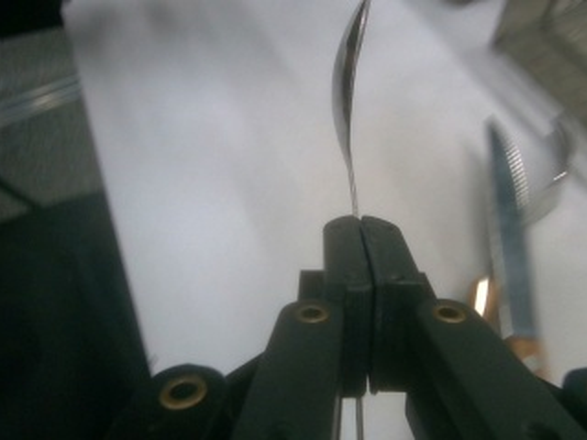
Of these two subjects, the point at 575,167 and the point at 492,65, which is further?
the point at 492,65

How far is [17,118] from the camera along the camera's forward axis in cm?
119.5

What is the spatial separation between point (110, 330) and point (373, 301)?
8.04 inches

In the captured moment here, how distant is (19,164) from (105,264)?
1.04 meters

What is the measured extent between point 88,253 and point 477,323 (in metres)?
0.29

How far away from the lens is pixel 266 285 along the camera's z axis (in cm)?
18.3

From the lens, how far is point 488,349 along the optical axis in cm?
5.9

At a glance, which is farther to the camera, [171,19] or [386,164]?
[171,19]

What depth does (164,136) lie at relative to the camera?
9.12 inches

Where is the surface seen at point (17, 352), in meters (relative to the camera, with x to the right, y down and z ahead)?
(-0.141, 0.068, 0.214)

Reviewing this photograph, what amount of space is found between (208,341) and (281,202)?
0.244 feet

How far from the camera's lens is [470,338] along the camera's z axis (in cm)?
6.2

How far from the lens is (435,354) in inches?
2.38

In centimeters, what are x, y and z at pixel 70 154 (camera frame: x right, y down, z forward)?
(-59.3, -17.4, 110.7)

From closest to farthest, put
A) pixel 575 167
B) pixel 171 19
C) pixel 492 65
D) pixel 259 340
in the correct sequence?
pixel 259 340, pixel 575 167, pixel 492 65, pixel 171 19

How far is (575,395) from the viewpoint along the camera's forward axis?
2.03 inches

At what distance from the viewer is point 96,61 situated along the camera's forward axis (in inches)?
10.57
